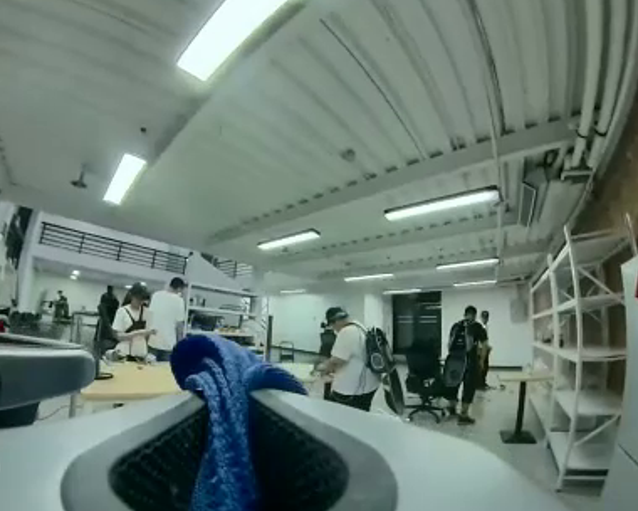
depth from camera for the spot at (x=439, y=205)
2612 mm.
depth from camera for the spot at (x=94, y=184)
2347 mm.
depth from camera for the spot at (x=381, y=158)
2504 mm.
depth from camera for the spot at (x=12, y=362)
56 mm.
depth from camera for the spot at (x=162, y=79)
1330 mm.
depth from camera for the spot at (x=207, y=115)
1511 mm.
